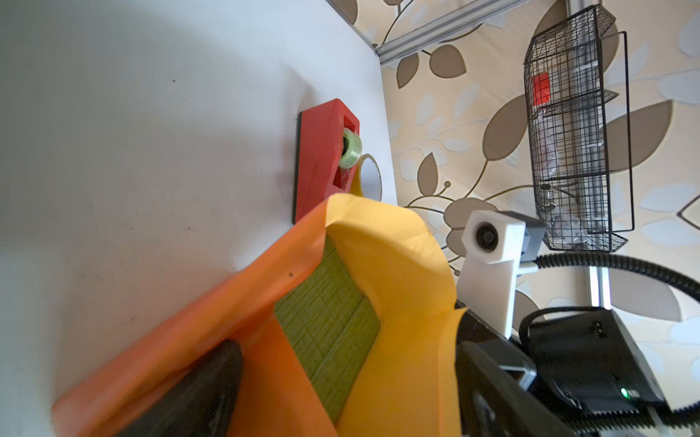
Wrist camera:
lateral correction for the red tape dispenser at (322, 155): Left.
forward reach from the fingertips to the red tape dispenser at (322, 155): 0.244 metres.
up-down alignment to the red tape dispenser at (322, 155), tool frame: 0.018 metres up.
